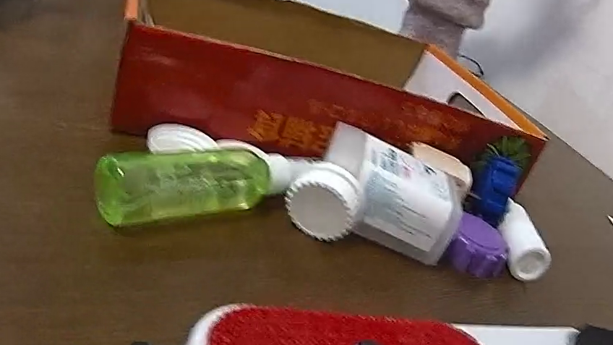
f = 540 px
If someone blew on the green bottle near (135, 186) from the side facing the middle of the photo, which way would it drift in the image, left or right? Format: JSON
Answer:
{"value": "left"}
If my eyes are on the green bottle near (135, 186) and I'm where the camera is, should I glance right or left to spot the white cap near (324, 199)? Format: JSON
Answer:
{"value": "right"}
